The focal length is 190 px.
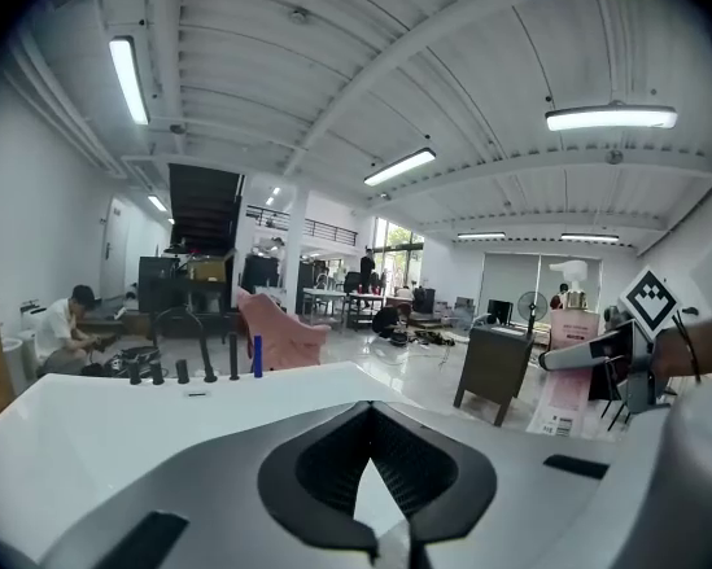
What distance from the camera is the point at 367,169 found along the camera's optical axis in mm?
3073

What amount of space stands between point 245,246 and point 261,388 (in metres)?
3.748

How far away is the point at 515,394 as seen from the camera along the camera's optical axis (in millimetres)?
1564

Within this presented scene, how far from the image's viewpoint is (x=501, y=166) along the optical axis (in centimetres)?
202.6

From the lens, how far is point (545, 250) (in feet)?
13.376

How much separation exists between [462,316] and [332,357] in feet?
15.001

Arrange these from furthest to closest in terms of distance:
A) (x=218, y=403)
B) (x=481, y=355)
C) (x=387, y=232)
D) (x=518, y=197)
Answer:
(x=387, y=232), (x=518, y=197), (x=481, y=355), (x=218, y=403)

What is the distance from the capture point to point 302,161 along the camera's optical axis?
300.0cm

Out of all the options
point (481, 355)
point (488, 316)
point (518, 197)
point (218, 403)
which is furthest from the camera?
point (488, 316)

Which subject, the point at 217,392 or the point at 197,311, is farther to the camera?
the point at 197,311

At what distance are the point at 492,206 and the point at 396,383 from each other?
3.892 m

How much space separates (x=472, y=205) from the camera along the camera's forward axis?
3.590m

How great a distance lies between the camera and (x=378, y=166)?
296.0 cm

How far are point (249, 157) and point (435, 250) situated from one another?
5.568 meters

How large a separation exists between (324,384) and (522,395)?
2.330 meters

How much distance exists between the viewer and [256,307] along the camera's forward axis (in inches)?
51.60

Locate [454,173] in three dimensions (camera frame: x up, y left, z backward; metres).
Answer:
(1.743, -1.474, -2.611)

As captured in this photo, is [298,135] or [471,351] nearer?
[471,351]

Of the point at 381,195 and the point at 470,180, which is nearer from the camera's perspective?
the point at 470,180

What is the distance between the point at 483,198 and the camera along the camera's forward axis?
10.558ft

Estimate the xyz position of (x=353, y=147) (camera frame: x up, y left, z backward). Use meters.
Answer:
(1.972, 0.056, -2.533)

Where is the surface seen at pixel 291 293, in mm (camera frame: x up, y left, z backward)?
(-148, 1127, -3329)

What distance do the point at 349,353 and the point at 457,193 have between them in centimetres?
345.8
